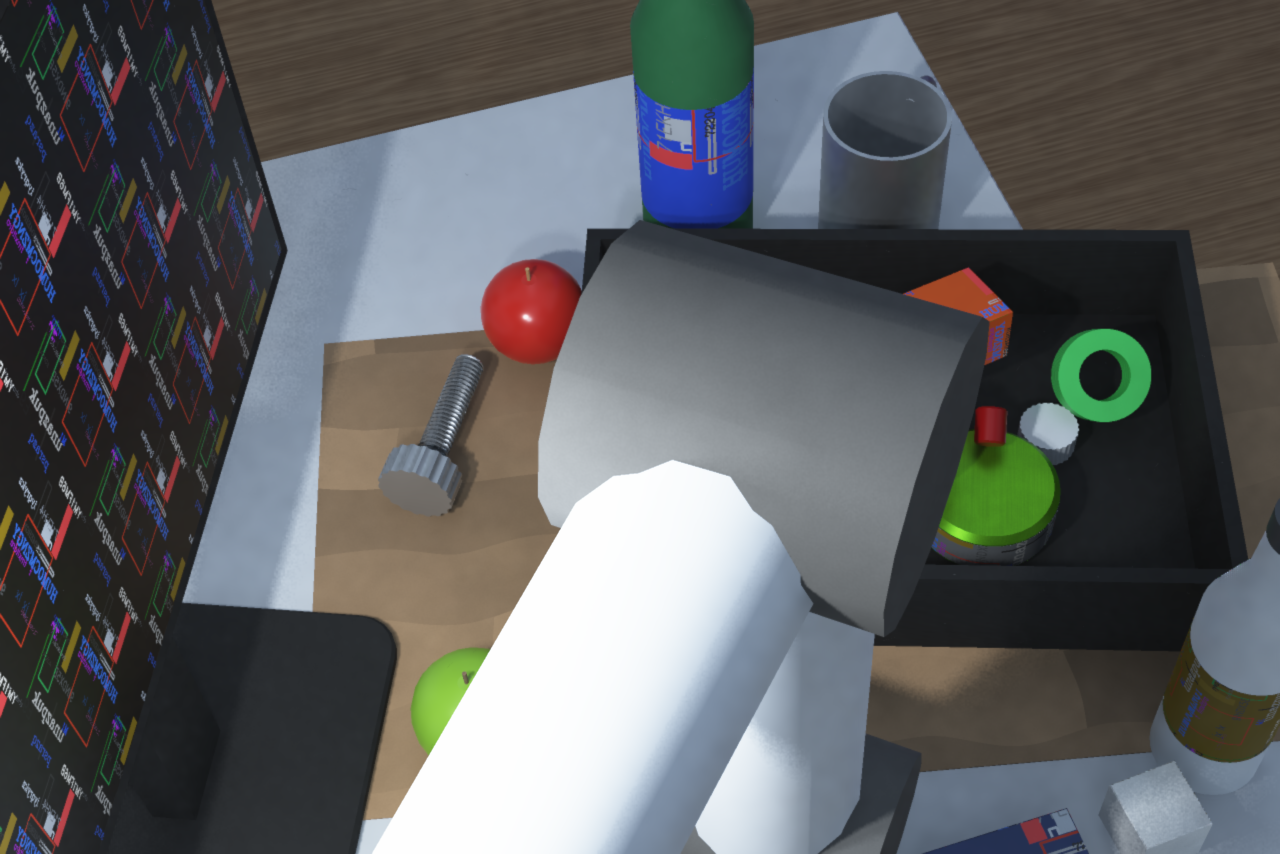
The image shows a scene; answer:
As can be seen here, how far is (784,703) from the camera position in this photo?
64.5 centimetres

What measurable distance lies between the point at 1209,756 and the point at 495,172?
25.24 inches

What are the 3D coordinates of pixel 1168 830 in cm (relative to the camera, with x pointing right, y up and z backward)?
(27.5, -21.0, -93.1)

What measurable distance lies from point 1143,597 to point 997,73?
71.16 inches

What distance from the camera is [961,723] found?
1015 mm

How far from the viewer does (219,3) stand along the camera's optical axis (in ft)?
9.35

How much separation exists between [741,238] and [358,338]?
26.9cm

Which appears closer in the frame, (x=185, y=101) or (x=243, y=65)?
(x=185, y=101)

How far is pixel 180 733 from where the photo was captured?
958mm

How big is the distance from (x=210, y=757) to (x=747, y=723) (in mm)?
561

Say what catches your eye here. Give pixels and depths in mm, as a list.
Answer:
- cap [1050, 430]: 1108 mm

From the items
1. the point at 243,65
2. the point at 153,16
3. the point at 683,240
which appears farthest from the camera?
the point at 243,65

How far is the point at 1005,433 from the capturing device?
1.07 metres

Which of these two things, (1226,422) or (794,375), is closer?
(794,375)

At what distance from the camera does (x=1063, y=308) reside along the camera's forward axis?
3.870 ft

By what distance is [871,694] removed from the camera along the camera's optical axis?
102.8cm

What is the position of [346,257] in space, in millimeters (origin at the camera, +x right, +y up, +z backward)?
(-205, 118, -1251)

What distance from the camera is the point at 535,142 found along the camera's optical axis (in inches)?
51.54
